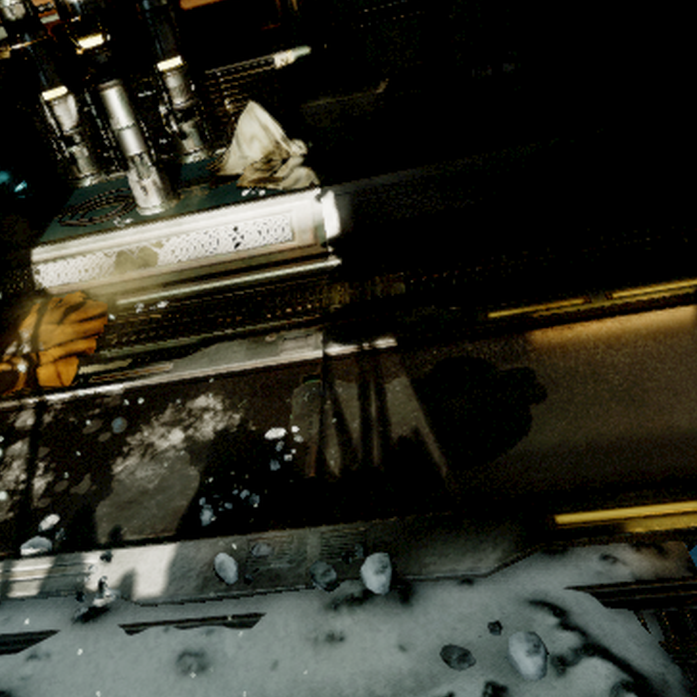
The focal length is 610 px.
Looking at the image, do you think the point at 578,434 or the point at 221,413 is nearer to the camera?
the point at 578,434

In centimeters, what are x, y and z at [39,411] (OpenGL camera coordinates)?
(-224, -47, -428)

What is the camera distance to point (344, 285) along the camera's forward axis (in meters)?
4.91

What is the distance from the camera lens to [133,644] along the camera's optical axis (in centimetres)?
254

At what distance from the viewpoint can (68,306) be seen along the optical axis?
5.36 meters

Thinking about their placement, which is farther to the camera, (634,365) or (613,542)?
(634,365)

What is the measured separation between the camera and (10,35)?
5.15 metres

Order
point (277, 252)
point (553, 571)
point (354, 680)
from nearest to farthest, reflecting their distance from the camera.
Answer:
1. point (354, 680)
2. point (553, 571)
3. point (277, 252)

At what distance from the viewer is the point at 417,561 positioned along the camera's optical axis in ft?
8.66

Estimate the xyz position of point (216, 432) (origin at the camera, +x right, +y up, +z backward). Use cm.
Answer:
(-82, -53, -371)

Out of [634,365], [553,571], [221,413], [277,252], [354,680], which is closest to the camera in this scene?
[354,680]

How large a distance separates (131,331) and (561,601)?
3.86m

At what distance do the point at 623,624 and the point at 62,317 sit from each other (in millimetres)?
4677

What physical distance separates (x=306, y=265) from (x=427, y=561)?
3272 millimetres

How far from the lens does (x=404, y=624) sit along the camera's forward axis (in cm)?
237

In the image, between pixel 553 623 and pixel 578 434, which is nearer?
pixel 553 623

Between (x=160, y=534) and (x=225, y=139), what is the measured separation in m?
5.24

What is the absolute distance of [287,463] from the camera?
3369mm

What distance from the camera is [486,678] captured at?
209 cm

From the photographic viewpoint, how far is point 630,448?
9.93 ft

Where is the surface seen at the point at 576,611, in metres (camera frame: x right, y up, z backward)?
(0.87, -1.01, -2.33)

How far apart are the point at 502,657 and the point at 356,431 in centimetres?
155

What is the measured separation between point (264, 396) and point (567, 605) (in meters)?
2.21
